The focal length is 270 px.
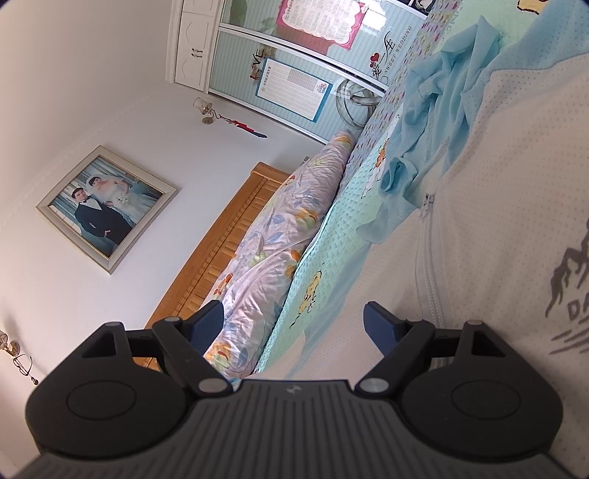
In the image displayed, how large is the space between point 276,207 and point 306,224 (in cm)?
20.4

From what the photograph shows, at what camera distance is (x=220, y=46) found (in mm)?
2037

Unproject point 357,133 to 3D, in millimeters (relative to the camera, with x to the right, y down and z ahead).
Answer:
(554, -929, 2304)

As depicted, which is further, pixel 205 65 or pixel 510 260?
pixel 205 65

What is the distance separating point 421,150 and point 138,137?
2303 millimetres

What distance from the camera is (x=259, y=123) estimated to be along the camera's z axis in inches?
94.25

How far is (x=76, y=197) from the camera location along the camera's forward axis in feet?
4.749

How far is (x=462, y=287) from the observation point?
0.360 feet

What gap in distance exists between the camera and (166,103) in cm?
220.7

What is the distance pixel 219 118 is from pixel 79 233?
5.155ft

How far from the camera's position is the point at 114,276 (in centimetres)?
134.0

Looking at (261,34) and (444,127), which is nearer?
(444,127)

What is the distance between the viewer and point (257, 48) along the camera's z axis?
6.462 ft

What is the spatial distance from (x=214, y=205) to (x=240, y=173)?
36.2cm

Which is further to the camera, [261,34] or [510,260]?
[261,34]

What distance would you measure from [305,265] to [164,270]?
3.425 feet

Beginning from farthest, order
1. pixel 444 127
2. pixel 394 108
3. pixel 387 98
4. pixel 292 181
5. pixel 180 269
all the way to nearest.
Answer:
1. pixel 180 269
2. pixel 292 181
3. pixel 387 98
4. pixel 394 108
5. pixel 444 127

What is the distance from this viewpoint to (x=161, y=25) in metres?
1.785

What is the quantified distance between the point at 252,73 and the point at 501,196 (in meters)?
2.614

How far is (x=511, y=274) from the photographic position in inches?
3.23

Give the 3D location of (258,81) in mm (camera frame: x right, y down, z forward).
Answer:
(-349, -1444, 2237)

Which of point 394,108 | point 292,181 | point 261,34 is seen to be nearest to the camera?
point 394,108

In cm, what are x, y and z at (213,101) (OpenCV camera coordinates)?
(-81.7, -134.3, 239.1)
